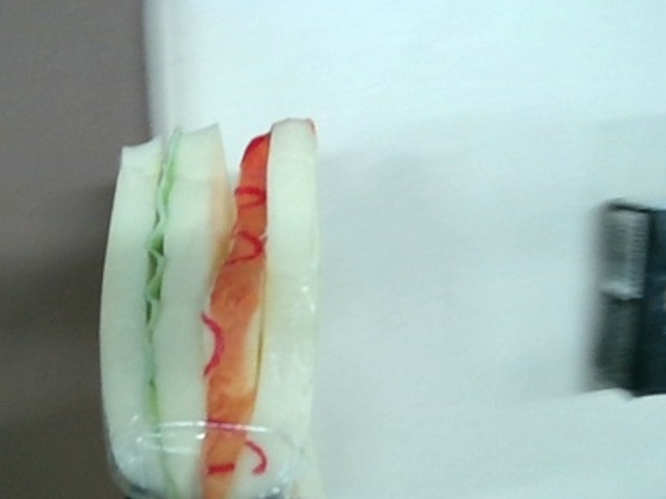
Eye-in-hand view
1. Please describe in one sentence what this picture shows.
The picture shows what appears to be a sandwich with pale slices and green and orange-red fillings on a white surface, with a blurred dark object at the right edge.
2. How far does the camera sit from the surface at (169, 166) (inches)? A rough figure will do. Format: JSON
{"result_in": 5}
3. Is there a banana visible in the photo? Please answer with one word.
No
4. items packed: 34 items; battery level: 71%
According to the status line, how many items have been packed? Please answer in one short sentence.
A total of 34 items have been packed.
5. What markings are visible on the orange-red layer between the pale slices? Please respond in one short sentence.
The orange-red layer bears curved red lines.
